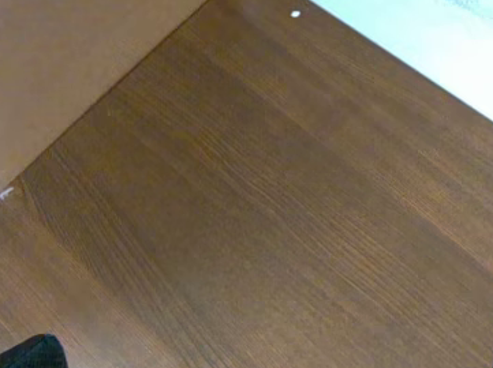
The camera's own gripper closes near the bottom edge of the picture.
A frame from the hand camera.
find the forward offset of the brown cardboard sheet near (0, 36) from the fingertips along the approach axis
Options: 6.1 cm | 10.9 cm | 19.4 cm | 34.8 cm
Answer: 34.8 cm
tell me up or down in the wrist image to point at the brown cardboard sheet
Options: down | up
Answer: up
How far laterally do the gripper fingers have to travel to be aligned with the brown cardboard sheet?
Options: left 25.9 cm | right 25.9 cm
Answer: left 25.9 cm
